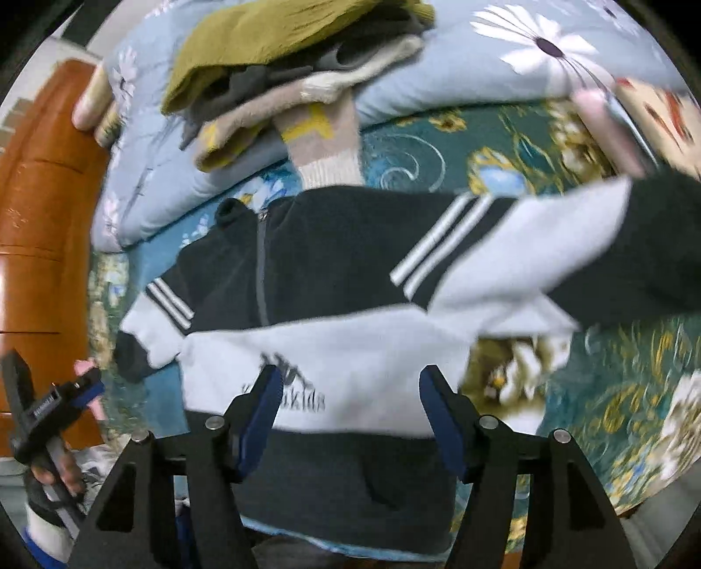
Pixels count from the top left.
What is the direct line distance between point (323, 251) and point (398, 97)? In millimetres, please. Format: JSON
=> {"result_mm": 207}
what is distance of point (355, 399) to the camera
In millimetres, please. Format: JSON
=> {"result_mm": 246}
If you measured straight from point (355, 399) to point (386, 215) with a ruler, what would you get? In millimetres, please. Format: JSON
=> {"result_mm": 172}
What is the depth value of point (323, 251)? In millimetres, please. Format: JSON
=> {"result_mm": 241}
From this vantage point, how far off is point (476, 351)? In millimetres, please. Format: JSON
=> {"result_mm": 232}
